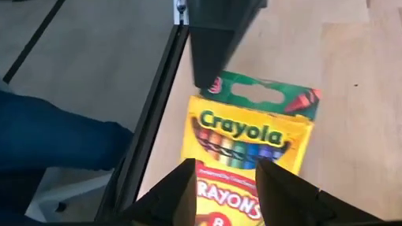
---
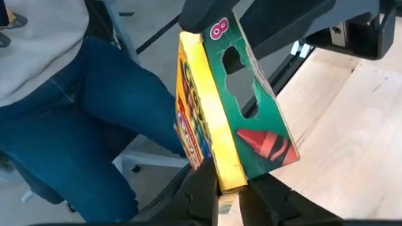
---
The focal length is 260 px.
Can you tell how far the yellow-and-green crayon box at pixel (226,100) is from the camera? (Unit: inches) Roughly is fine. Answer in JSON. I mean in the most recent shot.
{"result_in": 4}
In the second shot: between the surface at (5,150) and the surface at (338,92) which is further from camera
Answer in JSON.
{"result": "surface at (5,150)"}
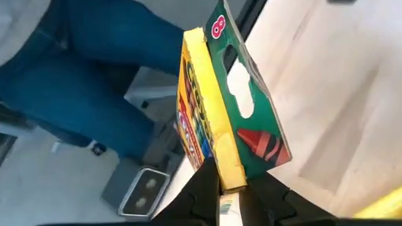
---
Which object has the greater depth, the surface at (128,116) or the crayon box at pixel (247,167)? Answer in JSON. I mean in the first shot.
{"result": "surface at (128,116)"}
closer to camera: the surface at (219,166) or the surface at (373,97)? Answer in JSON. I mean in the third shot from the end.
{"result": "surface at (219,166)"}
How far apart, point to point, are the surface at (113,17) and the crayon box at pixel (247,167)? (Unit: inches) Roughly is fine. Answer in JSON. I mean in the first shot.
{"result_in": 71}
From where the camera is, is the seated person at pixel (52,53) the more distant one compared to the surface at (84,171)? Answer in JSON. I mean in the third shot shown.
{"result": false}
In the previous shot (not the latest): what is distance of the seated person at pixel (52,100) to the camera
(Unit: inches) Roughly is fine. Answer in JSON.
{"result_in": 27}
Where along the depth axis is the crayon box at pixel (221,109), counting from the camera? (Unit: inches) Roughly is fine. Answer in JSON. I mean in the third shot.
{"result_in": 4}
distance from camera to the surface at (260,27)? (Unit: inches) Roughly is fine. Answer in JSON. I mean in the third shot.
{"result_in": 10}
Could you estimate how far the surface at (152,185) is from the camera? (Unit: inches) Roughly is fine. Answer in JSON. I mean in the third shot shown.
{"result_in": 9}
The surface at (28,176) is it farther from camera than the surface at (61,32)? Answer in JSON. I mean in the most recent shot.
{"result": true}
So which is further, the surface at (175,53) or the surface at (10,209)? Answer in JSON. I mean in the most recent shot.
{"result": "surface at (10,209)"}
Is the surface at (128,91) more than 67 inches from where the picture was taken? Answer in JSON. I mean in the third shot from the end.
{"result": false}
